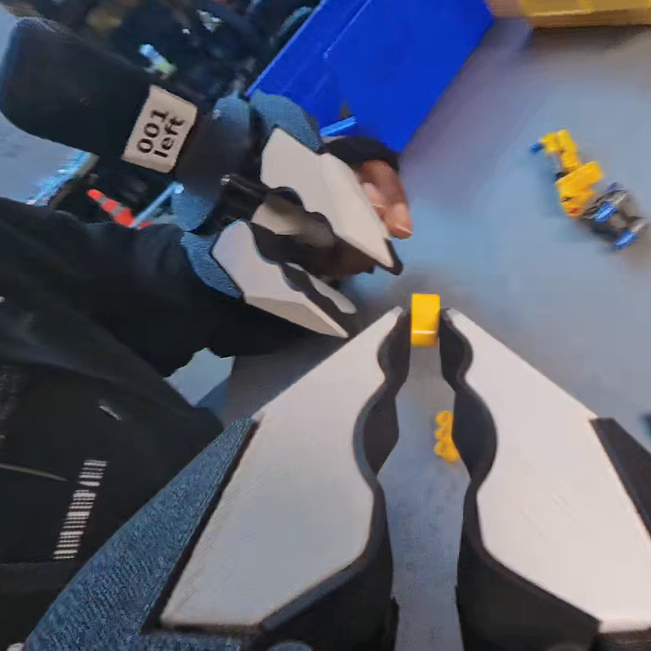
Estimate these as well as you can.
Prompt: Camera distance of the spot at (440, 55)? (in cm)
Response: approx. 51.0 cm

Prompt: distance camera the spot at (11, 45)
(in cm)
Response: approx. 24.4 cm

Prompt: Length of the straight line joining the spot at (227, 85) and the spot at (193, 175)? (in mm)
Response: approx. 4481 mm

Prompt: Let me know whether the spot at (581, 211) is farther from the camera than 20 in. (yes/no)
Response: no

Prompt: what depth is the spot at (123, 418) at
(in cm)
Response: approx. 34.0 cm

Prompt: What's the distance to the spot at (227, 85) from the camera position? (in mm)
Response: approx. 4403 mm

